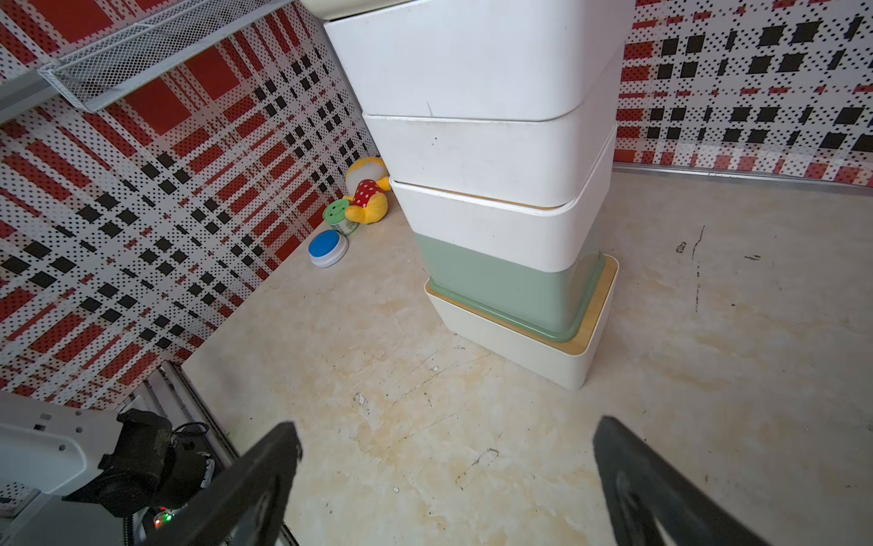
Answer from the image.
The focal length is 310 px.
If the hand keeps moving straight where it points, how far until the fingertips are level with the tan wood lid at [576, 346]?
Approx. 18.2 cm
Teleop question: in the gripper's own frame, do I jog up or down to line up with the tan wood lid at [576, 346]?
Down
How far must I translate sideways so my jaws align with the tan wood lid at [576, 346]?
Right 13.6 cm
